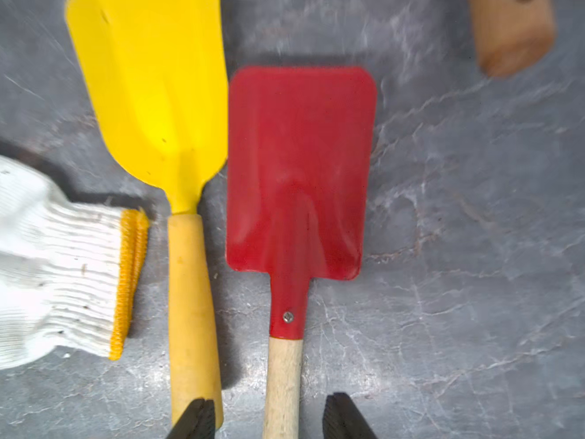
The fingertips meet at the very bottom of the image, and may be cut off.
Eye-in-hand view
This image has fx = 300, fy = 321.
On the wrist cam picture, the loose yellow shovel at pixel <153, 86> is away from where the fingers aim, vertically, by 9.0 centimeters up.
